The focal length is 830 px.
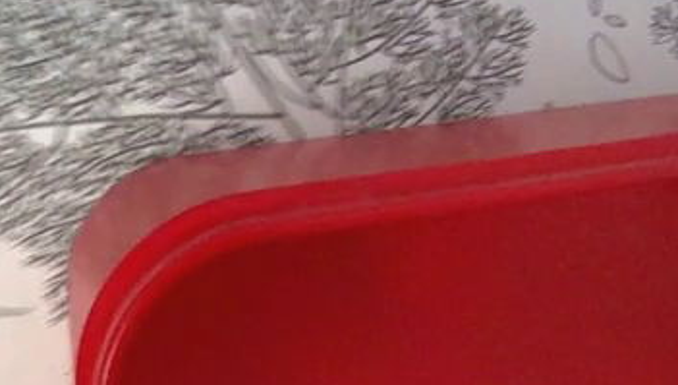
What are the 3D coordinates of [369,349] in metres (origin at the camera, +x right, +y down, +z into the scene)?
(0.005, 0.029, 0.155)

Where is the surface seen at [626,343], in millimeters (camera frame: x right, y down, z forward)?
(56, 30, 173)

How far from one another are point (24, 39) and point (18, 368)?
56mm

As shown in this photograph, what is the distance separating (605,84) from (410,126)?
39 millimetres

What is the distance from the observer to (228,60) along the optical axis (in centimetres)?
14.2

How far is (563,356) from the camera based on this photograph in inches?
6.66

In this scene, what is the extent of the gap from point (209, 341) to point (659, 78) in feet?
0.320

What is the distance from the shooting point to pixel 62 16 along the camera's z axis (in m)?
0.132

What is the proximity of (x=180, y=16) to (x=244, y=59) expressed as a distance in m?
0.013

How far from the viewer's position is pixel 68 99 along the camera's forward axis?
134 mm

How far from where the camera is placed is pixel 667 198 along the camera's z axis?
0.559 feet

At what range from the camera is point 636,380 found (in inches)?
6.90

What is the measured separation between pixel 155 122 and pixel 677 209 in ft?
0.332

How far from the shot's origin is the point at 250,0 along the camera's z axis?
142 millimetres

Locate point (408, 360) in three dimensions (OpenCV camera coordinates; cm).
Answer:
(1.3, 3.2, 15.8)

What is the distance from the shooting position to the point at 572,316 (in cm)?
16.8

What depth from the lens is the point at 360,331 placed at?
154 mm

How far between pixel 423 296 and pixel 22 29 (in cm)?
8.5
